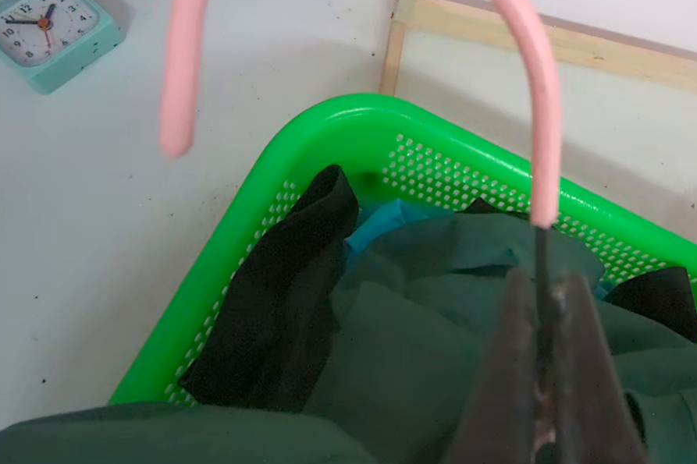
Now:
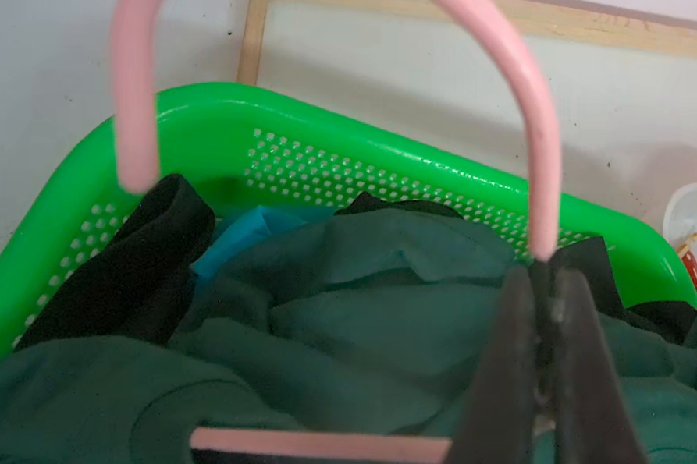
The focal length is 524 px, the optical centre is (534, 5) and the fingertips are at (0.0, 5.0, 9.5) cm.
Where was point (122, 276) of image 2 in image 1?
[298, 239]
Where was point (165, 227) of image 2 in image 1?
[328, 206]
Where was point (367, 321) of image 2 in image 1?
[482, 302]
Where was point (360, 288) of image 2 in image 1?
[479, 275]
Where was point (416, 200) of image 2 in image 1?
[520, 212]
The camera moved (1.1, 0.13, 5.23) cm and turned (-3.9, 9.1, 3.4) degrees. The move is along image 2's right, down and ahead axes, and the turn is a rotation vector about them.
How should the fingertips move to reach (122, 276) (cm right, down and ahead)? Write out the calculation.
In image 1: (298, 239)
Lens distortion: small
Corrected for the turn = (298, 239) rotated by (3.9, -9.1, -3.4) degrees = (213, 232)
Parallax in x = 213 - 122 = 91 px
Pixels from centre = 213 - 534 = -321 px
Depth = (focal length * move right - pixels from centre * move ahead) / parallax = (524 * 1.1 - (-321) * 5.23) / 91 = (576.4 - (-1678.83)) / 91 = 2255.23 / 91 = 24.8 cm
Right of the camera ≈ -19.6 cm
Down from the camera ≈ 12.1 cm
From the fingertips = (right, down, depth) - fingertips = (-19.6, 12.1, 24.8) - (0.0, 5.0, 9.5) = (-19.6, 7.1, 15.3) cm
Between the fingers? no
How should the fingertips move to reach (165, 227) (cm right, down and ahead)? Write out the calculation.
In image 1: (328, 206)
Lens distortion: small
Corrected for the turn = (328, 206) rotated by (3.9, -9.1, -3.4) degrees = (244, 195)
Parallax in x = 244 - 165 = 79 px
Pixels from centre = 244 - 534 = -290 px
Depth = (focal length * move right - pixels from centre * move ahead) / parallax = (524 * 1.1 - (-290) * 5.23) / 79 = (576.4 - (-1516.7)) / 79 = 2093.1 / 79 = 26.5 cm
Right of the camera ≈ -18.7 cm
Down from the camera ≈ 10.6 cm
From the fingertips = (right, down, depth) - fingertips = (-18.7, 10.6, 26.5) - (0.0, 5.0, 9.5) = (-18.7, 5.6, 17.0) cm
Between the fingers? no
